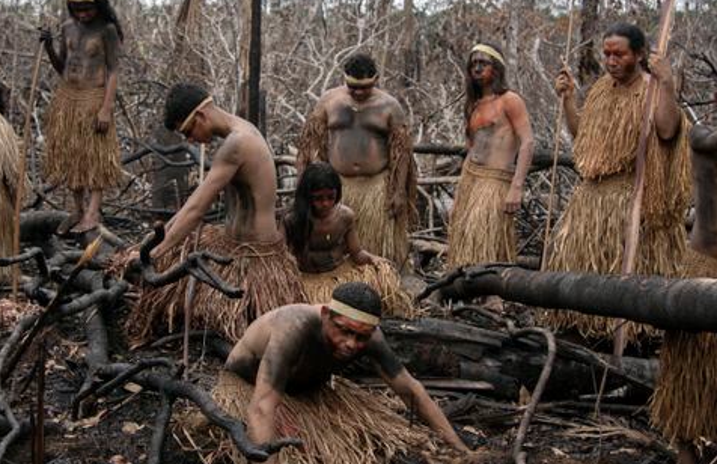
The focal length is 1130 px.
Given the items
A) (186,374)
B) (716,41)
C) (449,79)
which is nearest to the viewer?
(186,374)

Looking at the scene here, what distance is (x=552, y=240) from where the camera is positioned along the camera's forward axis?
277 inches

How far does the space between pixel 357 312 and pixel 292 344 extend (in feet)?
1.14

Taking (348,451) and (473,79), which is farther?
(473,79)

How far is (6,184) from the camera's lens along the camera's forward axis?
285 inches

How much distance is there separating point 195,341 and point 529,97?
1009 centimetres

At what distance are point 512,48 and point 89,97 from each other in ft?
28.6

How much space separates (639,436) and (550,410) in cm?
53

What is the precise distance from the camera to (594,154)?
607 centimetres

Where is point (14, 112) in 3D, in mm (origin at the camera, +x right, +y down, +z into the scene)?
(-3464, -1206, 11269)

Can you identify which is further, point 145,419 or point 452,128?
point 452,128

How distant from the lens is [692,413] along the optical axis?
460cm

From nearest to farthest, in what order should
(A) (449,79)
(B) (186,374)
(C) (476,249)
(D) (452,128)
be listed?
(B) (186,374)
(C) (476,249)
(D) (452,128)
(A) (449,79)

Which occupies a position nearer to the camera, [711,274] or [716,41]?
[711,274]

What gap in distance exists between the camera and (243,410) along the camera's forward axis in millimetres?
4739

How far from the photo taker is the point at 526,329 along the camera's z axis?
5.44m

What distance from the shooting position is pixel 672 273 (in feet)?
19.5

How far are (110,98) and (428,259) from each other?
2.70 m

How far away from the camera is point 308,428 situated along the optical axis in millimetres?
4767

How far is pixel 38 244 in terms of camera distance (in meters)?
7.74

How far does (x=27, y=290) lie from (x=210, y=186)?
1.78 metres

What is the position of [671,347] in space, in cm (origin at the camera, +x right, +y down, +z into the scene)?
(126, 47, 460)

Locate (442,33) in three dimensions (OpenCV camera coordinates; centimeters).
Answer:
(129, -306, 1753)
